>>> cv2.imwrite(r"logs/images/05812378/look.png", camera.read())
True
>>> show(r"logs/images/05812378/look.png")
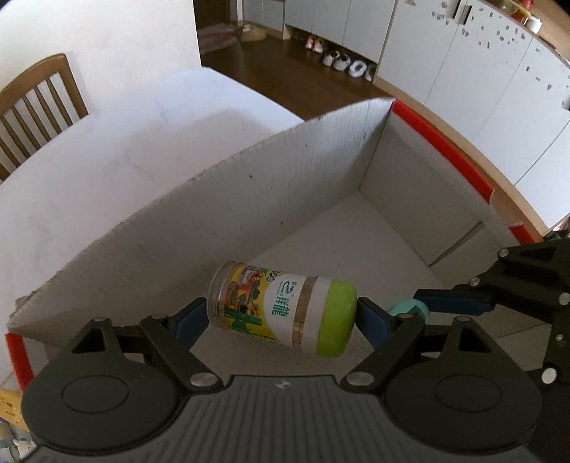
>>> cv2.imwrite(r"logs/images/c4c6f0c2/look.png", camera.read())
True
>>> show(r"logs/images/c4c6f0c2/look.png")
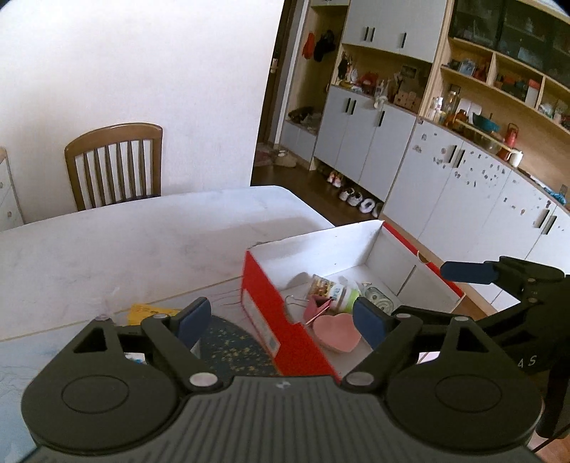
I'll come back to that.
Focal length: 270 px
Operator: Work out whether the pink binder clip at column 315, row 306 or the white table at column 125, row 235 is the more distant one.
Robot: The white table is further.
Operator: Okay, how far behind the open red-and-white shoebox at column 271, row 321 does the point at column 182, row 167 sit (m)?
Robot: Roughly 0.907 m farther from the camera.
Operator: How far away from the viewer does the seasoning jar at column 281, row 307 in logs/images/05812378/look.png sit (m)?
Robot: Around 0.131 m.
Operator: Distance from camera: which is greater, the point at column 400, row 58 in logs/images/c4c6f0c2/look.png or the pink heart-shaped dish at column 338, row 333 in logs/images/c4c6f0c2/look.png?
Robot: The point at column 400, row 58 in logs/images/c4c6f0c2/look.png sits farther back.
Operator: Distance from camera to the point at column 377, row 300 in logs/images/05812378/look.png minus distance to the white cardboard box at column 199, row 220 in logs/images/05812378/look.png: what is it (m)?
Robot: 0.065 m behind.
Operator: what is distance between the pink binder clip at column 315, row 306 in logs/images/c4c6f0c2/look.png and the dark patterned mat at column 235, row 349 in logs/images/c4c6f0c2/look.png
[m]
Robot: Just about 0.124 m.
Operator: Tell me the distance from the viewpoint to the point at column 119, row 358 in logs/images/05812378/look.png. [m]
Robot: Estimated at 0.061 m.
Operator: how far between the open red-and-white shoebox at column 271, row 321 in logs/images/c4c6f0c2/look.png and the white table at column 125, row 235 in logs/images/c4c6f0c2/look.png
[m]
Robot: It comes to 0.341 m.
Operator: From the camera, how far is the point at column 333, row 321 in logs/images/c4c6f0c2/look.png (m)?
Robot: It's 0.370 m away.
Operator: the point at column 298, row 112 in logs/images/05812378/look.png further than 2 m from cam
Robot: no
